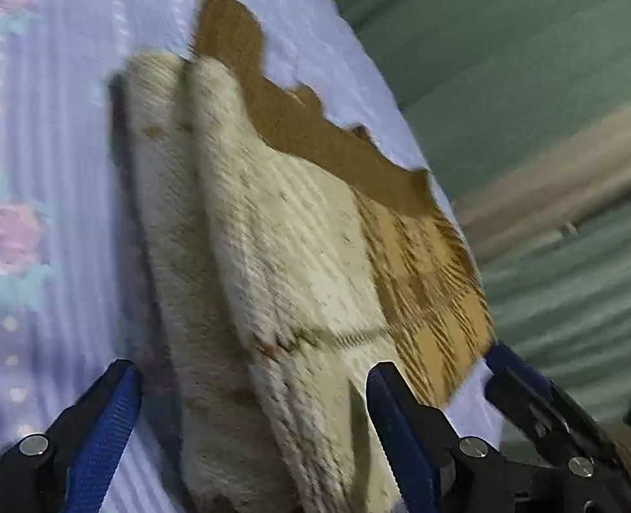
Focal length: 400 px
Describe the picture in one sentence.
Black and blue gripper fingers are close to a folded cream and tan plaid fabric with a brown edge, lying on a lavender floral cloth with green material in the background.
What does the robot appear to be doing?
It appears to be handling or folding a piece of fabric on a flat, cloth-covered surface.
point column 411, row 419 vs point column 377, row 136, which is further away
point column 377, row 136
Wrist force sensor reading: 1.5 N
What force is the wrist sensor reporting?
1.5 N
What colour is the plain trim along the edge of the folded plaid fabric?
Brown
